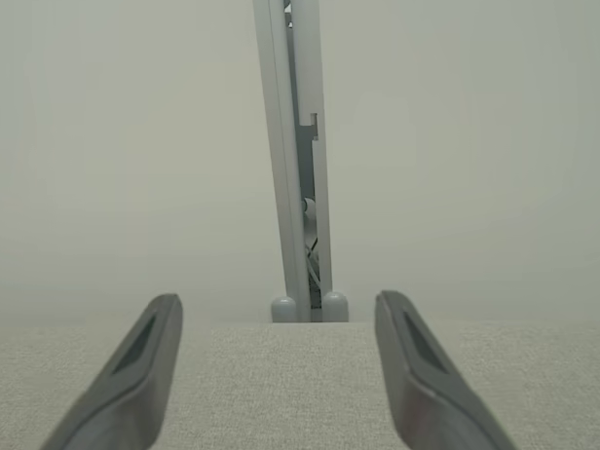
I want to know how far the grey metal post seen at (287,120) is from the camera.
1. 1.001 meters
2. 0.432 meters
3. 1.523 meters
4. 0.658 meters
4. 0.658 meters

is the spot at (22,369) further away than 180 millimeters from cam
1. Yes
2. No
1. Yes

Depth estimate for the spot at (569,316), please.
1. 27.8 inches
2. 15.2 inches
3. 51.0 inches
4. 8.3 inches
1. 27.8 inches

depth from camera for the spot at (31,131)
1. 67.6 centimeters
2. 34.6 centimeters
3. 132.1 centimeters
1. 67.6 centimeters

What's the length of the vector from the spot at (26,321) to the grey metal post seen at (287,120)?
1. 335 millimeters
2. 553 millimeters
2. 553 millimeters

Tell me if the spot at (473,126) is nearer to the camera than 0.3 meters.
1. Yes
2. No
2. No

